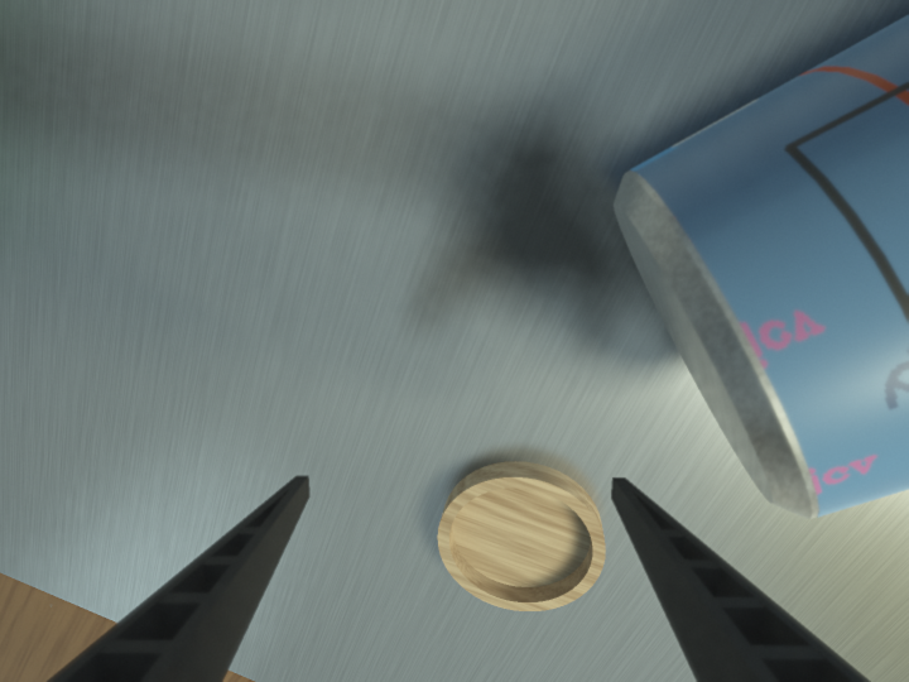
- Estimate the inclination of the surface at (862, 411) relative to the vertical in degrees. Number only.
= 90
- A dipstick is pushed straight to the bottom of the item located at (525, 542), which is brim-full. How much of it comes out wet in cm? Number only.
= 0.7
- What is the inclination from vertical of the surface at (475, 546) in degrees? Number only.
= 90
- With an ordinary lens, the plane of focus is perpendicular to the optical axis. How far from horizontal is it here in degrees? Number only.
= 22
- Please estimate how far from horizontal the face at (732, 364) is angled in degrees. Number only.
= 48
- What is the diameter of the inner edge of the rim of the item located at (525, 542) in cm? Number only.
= 4.6
